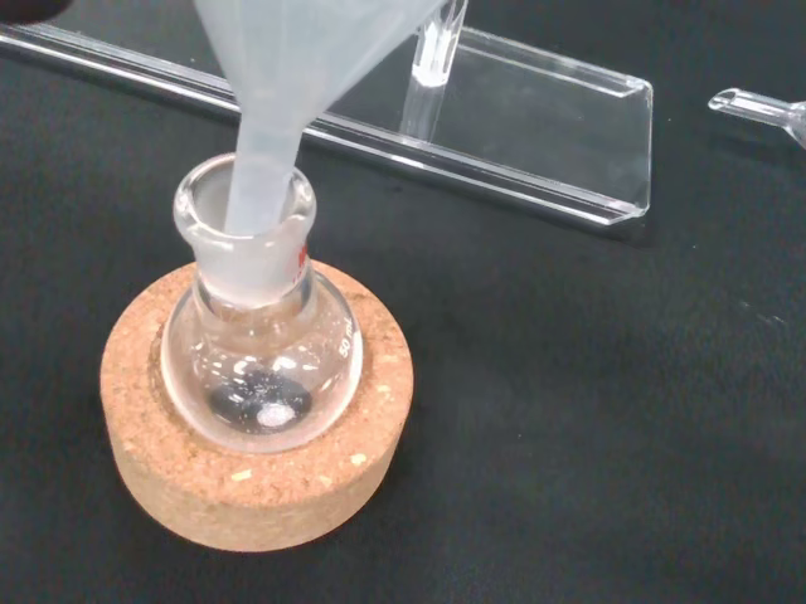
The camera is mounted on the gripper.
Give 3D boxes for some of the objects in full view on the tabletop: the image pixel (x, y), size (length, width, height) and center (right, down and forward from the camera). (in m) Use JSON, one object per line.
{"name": "clear glass tube", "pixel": [261, 354], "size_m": [0.047, 0.030, 0.090], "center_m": [-0.031, 0.014, 0.178]}

